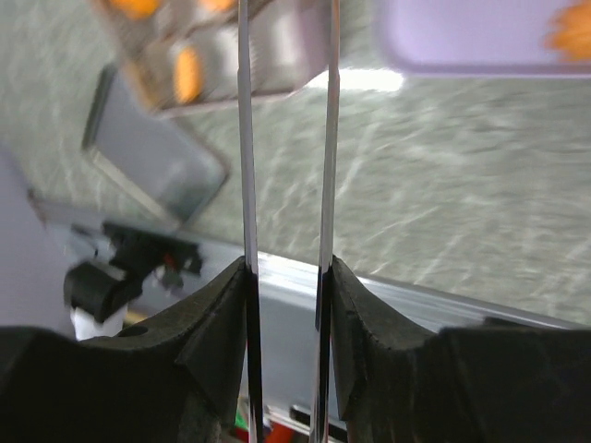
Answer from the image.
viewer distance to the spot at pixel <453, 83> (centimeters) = 28.5
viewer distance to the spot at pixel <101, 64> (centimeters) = 42.1
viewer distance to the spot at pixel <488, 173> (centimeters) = 31.6
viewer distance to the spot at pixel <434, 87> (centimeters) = 29.2
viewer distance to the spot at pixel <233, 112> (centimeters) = 38.6
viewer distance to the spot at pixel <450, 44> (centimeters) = 26.7
